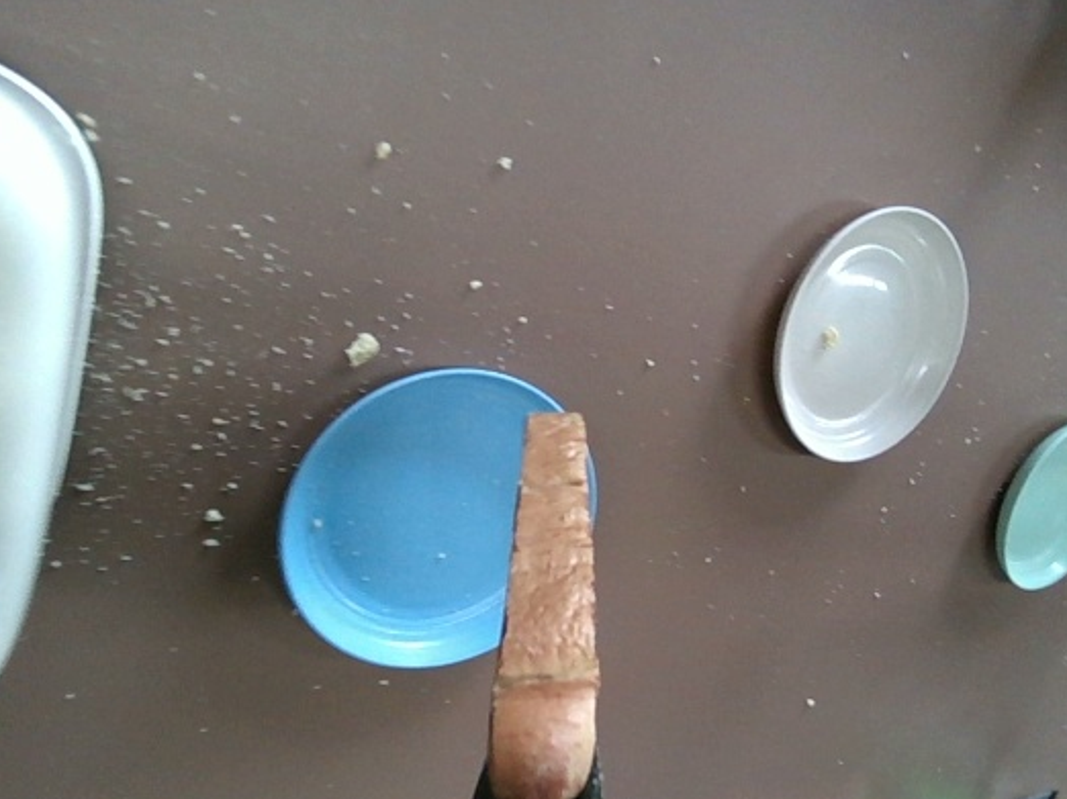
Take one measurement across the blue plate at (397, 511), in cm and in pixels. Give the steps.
Physical size ≈ 18.6 cm
Edges: (368, 661), (446, 371)
Size in pixels = √((446 − 368)² + (661 − 371)²) = 300 px
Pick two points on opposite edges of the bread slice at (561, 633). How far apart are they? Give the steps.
Physical size ≈ 1.6 cm
Edges: (506, 630), (594, 635)
Size in pixels = √((594 − 506)² + (635 − 630)²) = 88 px
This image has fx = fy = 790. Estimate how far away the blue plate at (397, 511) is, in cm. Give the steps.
Distance = focal length × physical size ÷ size in pixels = 790 × 18.6 ÷ 300 = 49.0 cm
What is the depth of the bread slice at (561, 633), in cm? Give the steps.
Distance = focal length × physical size ÷ size in pixels = 790 × 1.6 ÷ 88 = 14.4 cm
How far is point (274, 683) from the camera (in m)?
0.489
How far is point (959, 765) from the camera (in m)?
1.000
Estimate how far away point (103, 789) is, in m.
0.459
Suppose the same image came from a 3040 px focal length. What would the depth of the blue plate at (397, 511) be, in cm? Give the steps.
Distance = focal length × physical size ÷ size in pixels = 3040 × 18.6 ÷ 300 = 188.5 cm
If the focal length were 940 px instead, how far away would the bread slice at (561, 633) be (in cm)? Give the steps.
Distance = focal length × physical size ÷ size in pixels = 940 × 1.6 ÷ 88 = 17.1 cm
